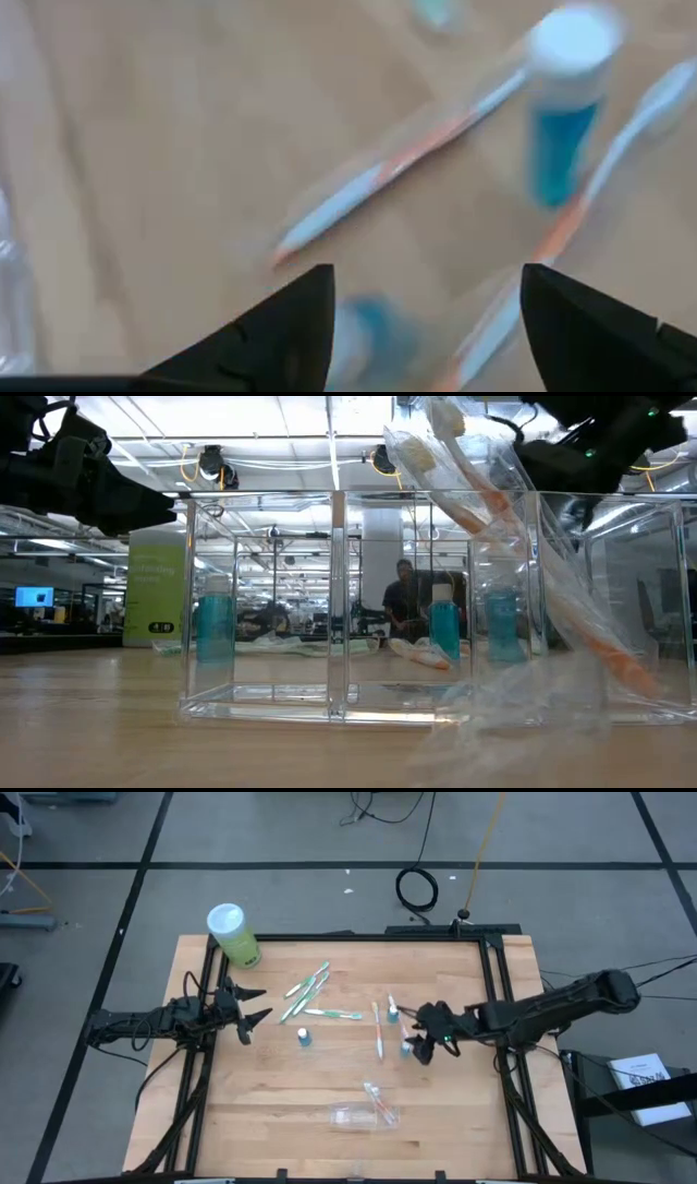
Input: Give the 3D distance separating the blurred blue tube at (x=379, y=337) and pixel (x=132, y=75). Measure in centimeters.
Output: 22.0 cm
Input: Give the 3D distance separating pixel (x=420, y=190) and pixel (x=687, y=237). Measure in centimeters.
Output: 11.1 cm
Input: Give the 3D distance separating pixel (x=411, y=22) and pixel (x=156, y=5). Measure in centimeters.
Output: 17.2 cm
Input: Give the 3D distance separating pixel (x=99, y=200) and pixel (x=330, y=297). Measure in centimeters.
Output: 21.9 cm
